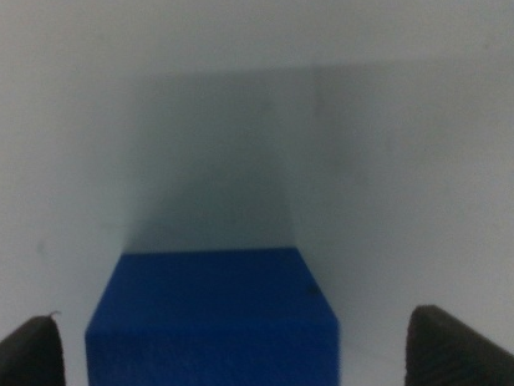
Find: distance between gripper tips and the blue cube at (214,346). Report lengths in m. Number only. 0.008
